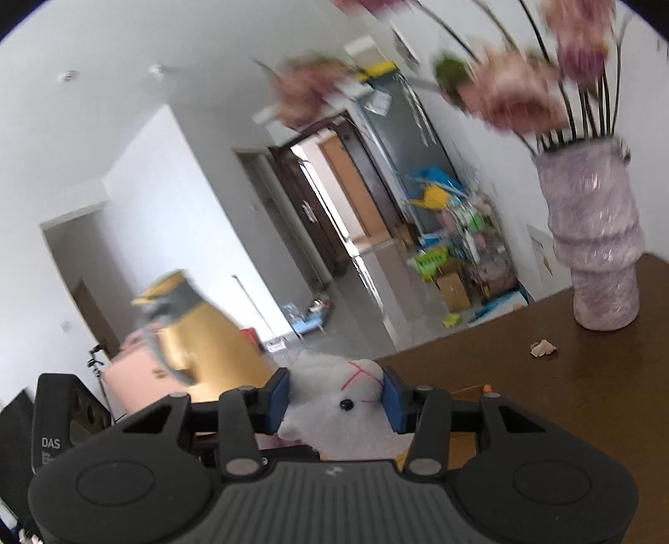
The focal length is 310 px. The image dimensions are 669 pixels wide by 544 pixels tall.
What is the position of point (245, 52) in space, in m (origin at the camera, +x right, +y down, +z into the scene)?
(-0.832, -2.293, 2.111)

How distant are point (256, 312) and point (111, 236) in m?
2.131

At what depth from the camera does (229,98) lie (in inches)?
115.58

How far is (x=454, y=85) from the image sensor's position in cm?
21.2

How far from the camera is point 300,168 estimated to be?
437.6 centimetres

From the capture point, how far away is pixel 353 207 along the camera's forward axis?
469.1 centimetres

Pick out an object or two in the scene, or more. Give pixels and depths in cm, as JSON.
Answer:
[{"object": "brown table", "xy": [543, 397], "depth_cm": 28.7}, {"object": "lilac vase", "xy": [593, 234], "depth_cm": 24.6}]

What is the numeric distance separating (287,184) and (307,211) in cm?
48.2

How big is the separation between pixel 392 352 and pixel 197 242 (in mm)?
2092

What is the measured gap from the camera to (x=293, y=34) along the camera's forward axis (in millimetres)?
2136

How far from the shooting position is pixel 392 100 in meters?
2.360

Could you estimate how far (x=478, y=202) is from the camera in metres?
1.683

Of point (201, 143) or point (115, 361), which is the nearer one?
point (115, 361)

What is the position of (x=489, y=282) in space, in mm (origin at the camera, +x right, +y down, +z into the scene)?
(993, -114, 1832)

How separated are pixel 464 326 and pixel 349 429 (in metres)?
1.850

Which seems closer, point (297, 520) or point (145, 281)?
point (297, 520)

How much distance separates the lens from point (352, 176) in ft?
14.838
